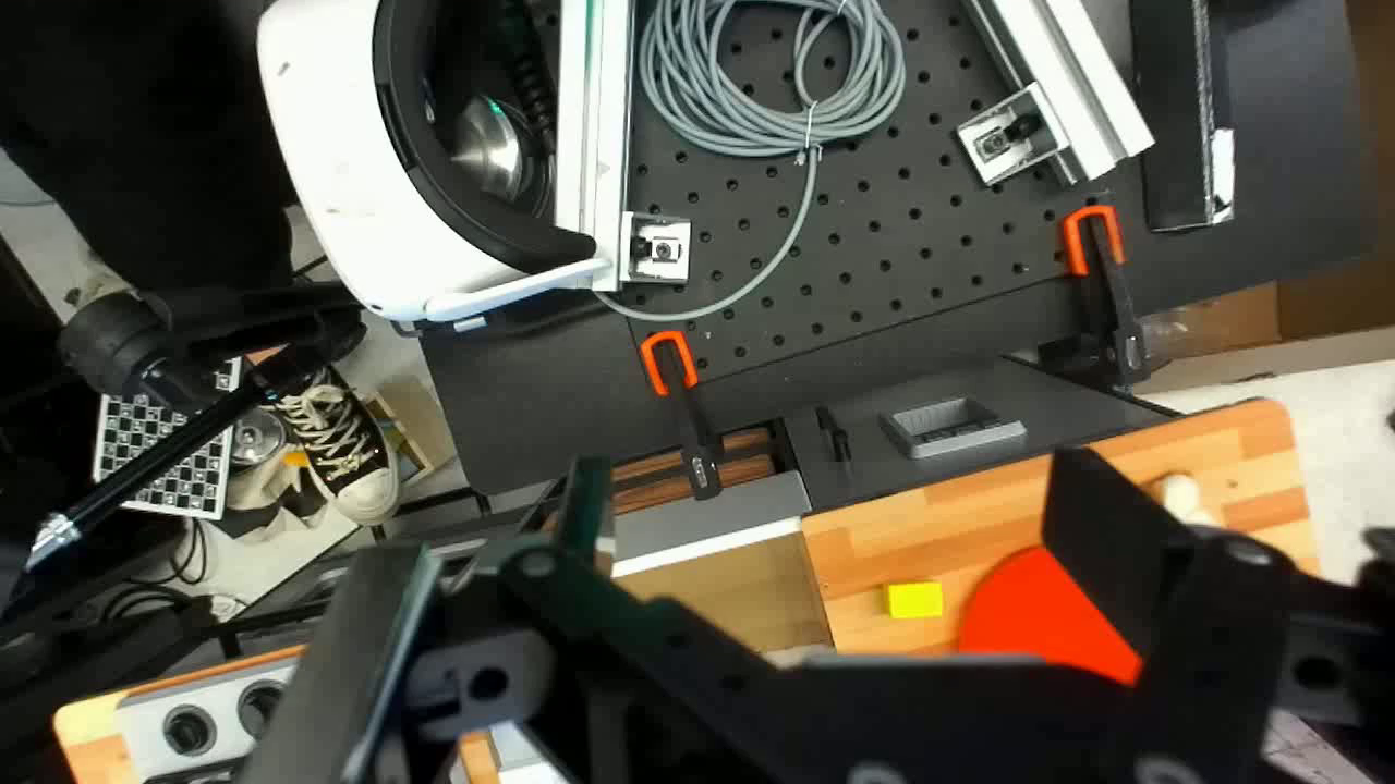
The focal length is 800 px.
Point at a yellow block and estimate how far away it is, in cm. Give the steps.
Position in the image: (912, 597)
Edge pixels: (889, 602), (943, 598)
Apparent size = √((943 − 889)² + (602 − 598)²) = 54 px
Real size ≈ 4.4 cm
Depth = focal length × real size / apparent size = 800 × 4.4 / 54 = 65.2 cm
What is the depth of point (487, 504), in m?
1.212
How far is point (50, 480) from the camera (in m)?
1.324
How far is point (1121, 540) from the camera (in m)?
0.129
